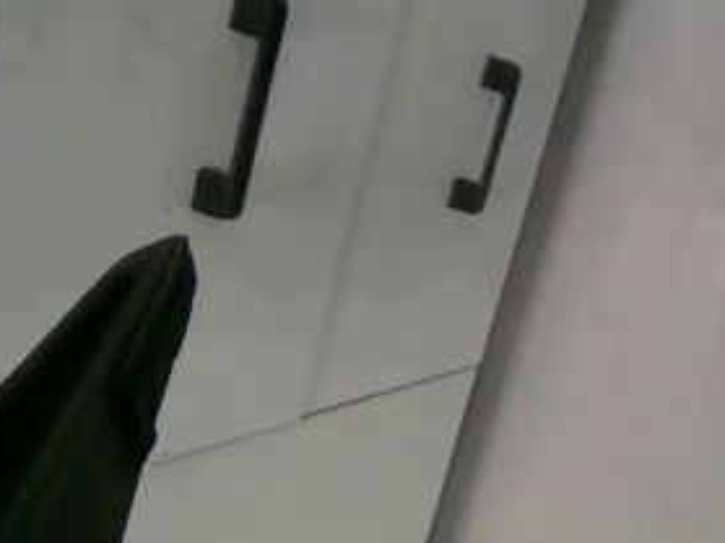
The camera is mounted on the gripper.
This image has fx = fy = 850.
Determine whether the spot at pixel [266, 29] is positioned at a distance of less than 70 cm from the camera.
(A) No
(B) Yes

(B)

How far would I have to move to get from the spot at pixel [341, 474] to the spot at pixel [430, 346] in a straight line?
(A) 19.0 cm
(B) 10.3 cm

(B)

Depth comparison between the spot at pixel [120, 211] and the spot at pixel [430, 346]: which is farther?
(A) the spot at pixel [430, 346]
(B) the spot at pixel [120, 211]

(A)

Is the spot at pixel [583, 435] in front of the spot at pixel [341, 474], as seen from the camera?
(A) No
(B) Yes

(A)

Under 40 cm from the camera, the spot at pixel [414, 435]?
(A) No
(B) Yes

(A)

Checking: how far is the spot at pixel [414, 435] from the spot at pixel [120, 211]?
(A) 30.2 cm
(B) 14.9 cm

(A)

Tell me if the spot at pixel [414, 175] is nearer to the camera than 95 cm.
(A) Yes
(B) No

(A)

